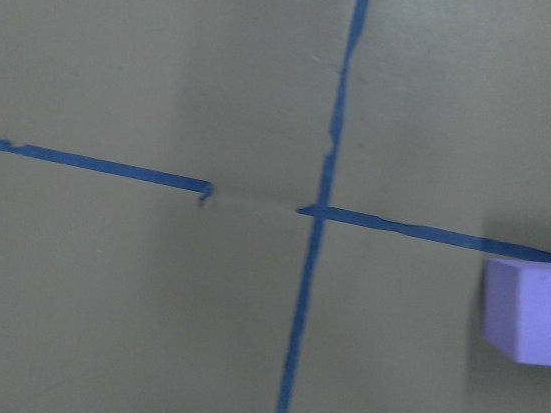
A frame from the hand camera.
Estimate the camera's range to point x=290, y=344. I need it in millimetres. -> 364
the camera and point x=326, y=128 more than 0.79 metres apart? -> No
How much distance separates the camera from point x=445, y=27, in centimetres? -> 35.6
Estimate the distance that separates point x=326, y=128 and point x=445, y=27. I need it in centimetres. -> 11.8
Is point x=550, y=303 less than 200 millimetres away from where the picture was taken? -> No
